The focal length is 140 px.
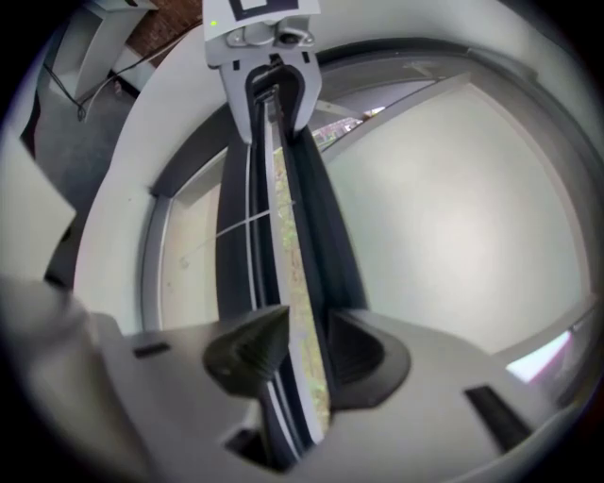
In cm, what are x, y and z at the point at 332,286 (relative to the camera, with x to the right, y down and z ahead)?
(2.3, 4.0, 11.2)

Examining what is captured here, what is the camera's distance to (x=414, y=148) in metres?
0.33

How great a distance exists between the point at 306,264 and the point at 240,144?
0.26 m

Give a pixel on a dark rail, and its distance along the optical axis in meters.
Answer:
(246, 237), 0.150 meters

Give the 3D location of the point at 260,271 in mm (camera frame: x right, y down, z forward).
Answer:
(-46, 36, 145)

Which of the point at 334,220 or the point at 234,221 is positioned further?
the point at 234,221

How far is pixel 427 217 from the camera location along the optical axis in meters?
0.30

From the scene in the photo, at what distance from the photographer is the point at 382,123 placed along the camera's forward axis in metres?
0.39

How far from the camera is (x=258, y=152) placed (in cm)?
21.6

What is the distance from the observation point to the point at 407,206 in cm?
33.4

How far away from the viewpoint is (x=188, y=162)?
0.45 metres

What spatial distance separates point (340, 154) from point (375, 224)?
0.33 meters

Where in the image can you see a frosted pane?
[444, 218]

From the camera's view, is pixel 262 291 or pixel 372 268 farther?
pixel 372 268

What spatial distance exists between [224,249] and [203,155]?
0.52m

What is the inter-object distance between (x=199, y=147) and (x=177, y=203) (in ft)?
1.30

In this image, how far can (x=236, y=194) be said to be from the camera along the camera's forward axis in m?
0.18

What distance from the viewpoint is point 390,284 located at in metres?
0.34
